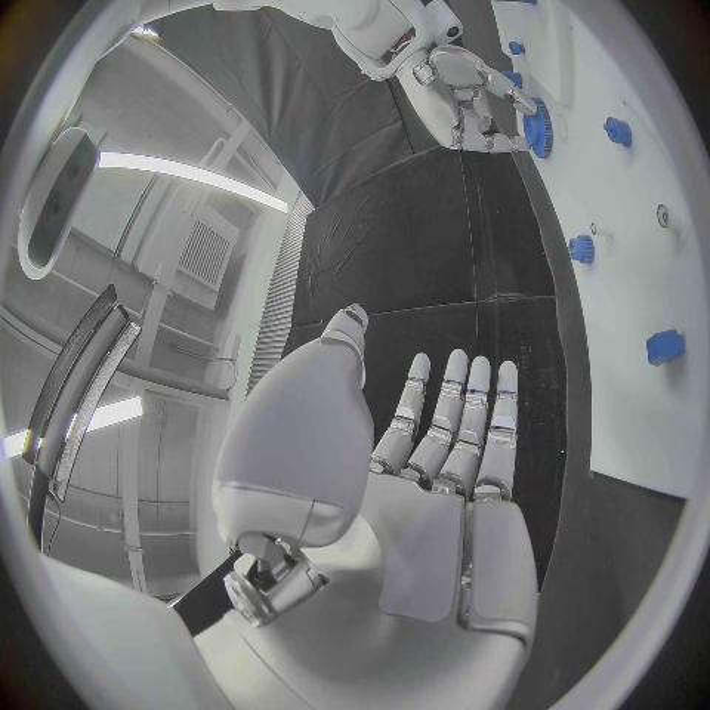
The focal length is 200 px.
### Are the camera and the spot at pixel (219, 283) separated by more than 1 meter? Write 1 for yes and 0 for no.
1

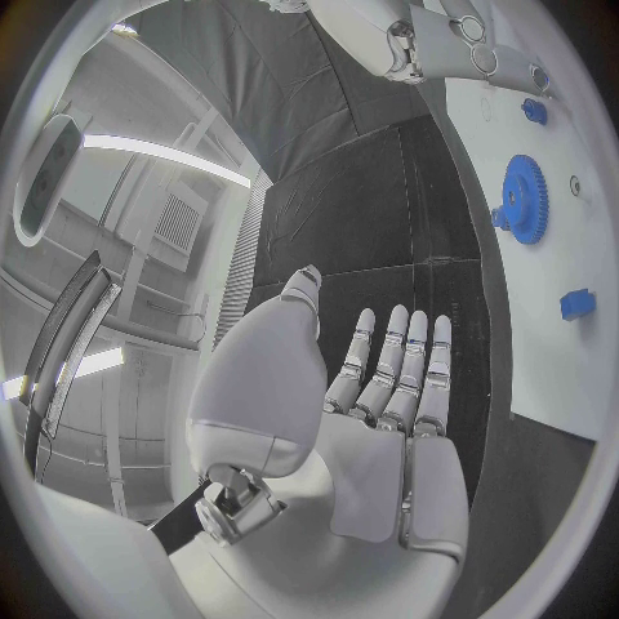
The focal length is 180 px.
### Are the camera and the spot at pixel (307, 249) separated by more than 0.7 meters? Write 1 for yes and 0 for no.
1

